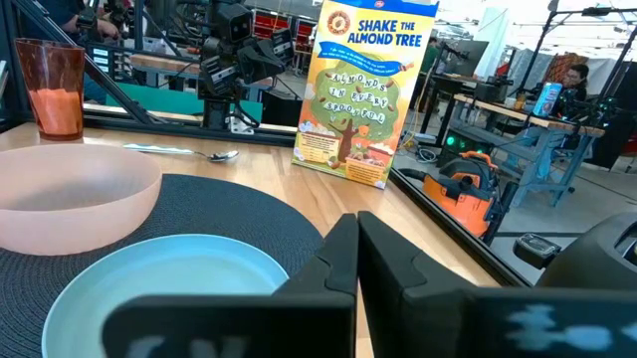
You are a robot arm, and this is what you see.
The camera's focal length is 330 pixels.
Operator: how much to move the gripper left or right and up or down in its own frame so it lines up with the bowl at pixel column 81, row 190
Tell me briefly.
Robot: Shift 11.7 in to the left and 3.9 in down.
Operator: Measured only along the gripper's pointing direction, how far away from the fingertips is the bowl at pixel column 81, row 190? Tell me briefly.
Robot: Around 10.4 in to go.
